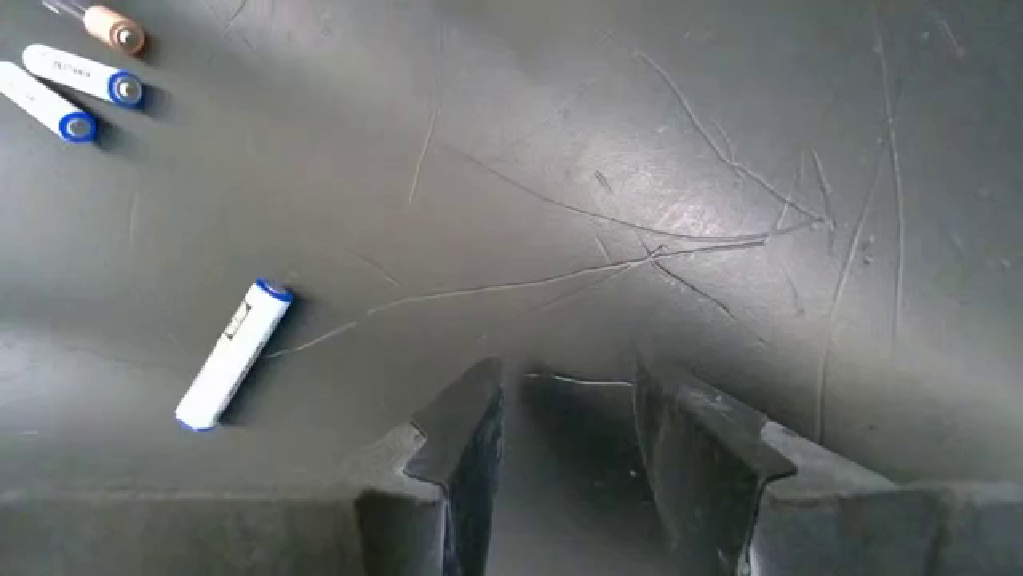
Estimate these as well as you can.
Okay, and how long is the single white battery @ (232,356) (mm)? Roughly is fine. 44
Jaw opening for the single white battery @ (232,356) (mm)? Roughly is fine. 10
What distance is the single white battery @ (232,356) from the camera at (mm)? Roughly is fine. 134
